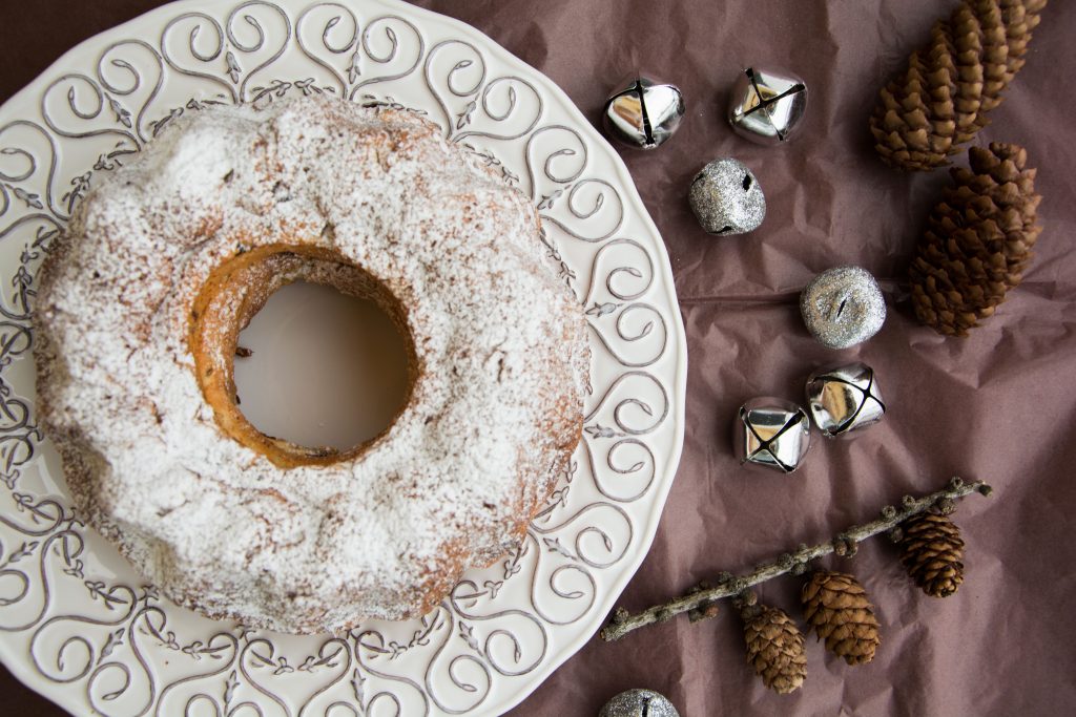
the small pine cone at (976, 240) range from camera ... 45 cm
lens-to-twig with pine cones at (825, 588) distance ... 47 cm
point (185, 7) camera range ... 43 cm
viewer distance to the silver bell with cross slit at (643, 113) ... 46 cm
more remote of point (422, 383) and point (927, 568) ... point (927, 568)
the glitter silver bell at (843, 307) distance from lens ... 46 cm
